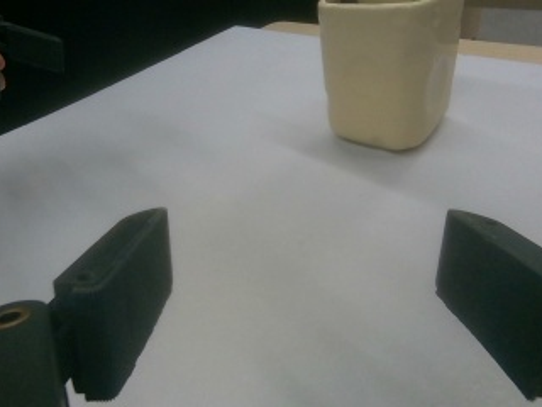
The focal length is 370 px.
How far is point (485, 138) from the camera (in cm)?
28.9
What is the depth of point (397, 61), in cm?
24.0
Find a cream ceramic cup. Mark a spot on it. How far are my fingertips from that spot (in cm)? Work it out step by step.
Where the fingertips would meet: at (299, 232), depth ≈ 11.2 cm
Cream ceramic cup: at (388, 38), depth ≈ 23.4 cm
Ahead = object depth − fingertip depth = 23.4 − 11.2 = 12.2 cm
Right of the fingertips ≈ 6.7 cm
Down from the fingertips ≈ -11.5 cm
Straight-line distance = √(ahead² + right² + down²) = √(12.2² + 6.7² + (-11.5)²) = 18.1 cm
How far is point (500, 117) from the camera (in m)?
0.306
